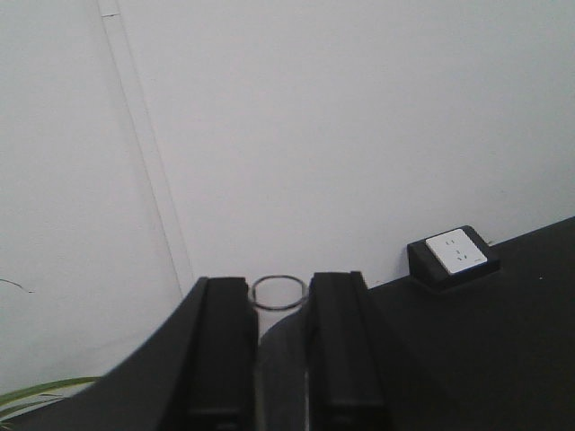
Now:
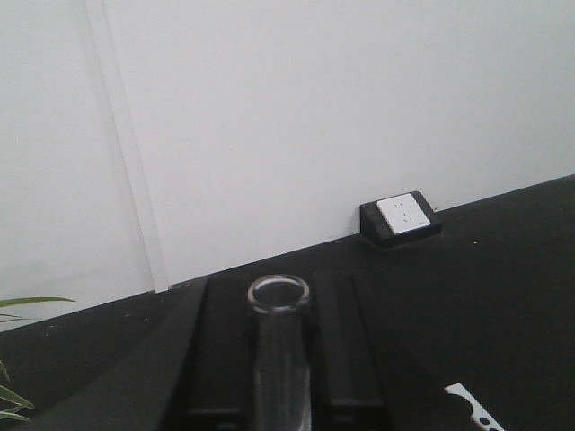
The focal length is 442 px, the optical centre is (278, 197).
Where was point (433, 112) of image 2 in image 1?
[476, 141]
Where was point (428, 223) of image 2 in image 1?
[484, 259]
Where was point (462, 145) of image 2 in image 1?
[510, 172]
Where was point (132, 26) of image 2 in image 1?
[161, 82]
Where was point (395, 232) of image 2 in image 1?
[450, 271]
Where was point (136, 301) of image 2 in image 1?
hidden
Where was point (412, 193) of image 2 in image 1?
[463, 228]
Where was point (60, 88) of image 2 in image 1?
[92, 149]
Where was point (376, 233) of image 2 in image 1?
[429, 274]
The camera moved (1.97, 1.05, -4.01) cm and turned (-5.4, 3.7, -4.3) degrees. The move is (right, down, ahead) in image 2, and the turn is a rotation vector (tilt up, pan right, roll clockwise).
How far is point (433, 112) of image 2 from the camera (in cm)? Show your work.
In image 1: (476, 141)
Lens distortion: small
Corrected for the turn = (476, 141) rotated by (5.4, -3.7, 4.3) degrees = (450, 114)
Parallax in x = 450 − 433 = 17 px
Pixels from centre = 450 − 278 = 172 px
Depth = (focal length × move right − pixels from centre × move ahead) / parallax = (442 × 1.97 − 172 × (-4.01)) / 17 = (870.74 − (-689.72)) / 17 = 1560.46 / 17 = 91.8 cm
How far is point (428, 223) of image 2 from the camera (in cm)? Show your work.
In image 1: (484, 259)
Lens distortion: small
Corrected for the turn = (484, 259) rotated by (5.4, -3.7, 4.3) degrees = (445, 230)
Parallax in x = 445 − 428 = 17 px
Pixels from centre = 445 − 278 = 167 px
Depth = (focal length × move right − pixels from centre × move ahead) / parallax = (442 × 1.97 − 167 × (-4.01)) / 17 = (870.74 − (-669.67)) / 17 = 1540.41 / 17 = 90.6 cm
